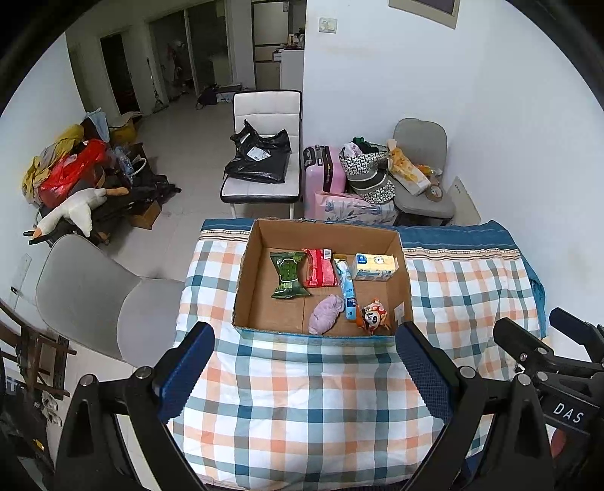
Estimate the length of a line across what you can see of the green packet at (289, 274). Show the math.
Real span ≈ 11.3 cm
Edges: (288, 251), (291, 298)
Span in pixels = √((291 - 288)² + (298 - 251)²) = 47 px
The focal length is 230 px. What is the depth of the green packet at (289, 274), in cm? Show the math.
Depth = focal length × real span / span in pixels = 230 × 11.3 / 47 = 55.3 cm
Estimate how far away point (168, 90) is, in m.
3.21
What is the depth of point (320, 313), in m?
0.47
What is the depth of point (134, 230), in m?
1.56
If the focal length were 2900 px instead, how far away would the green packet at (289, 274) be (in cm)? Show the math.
Depth = focal length × real span / span in pixels = 2900 × 11.3 / 47 = 697.2 cm
